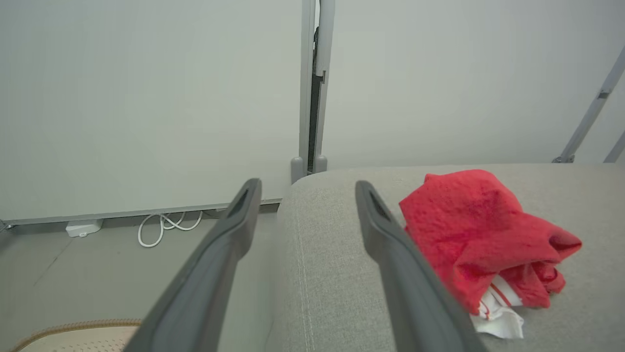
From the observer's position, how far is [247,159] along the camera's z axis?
2.426 ft

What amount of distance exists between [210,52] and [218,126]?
0.626ft

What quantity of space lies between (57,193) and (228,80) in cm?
62.1

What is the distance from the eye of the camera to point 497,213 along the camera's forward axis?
218 mm

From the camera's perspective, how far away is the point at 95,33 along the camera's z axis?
0.500 m

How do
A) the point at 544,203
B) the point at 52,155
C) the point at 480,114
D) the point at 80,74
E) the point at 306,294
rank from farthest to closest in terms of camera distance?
the point at 480,114 → the point at 52,155 → the point at 80,74 → the point at 544,203 → the point at 306,294

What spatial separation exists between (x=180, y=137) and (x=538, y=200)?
0.816 m

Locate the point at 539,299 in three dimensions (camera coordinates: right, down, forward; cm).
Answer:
(21.9, 12.0, 21.5)

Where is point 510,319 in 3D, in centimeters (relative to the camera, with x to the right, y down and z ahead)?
(19.6, 14.3, 22.3)

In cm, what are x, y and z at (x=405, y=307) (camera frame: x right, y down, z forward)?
(2.4, 3.4, 6.0)

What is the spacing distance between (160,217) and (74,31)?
0.582 meters

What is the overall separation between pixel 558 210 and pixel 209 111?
2.509 ft

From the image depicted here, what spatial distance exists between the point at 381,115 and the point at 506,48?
0.418 m

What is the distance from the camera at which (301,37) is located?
0.588m

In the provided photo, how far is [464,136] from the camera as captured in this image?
2.768ft

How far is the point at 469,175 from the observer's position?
0.252 meters

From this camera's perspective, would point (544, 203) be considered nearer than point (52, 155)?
Yes

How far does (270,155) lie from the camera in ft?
2.456

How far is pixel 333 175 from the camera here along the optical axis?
48.6 cm

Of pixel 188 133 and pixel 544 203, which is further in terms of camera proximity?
pixel 188 133

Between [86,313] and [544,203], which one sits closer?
[544,203]

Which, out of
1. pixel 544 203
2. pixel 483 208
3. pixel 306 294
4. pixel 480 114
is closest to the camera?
pixel 483 208

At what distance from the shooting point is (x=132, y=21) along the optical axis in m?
0.503
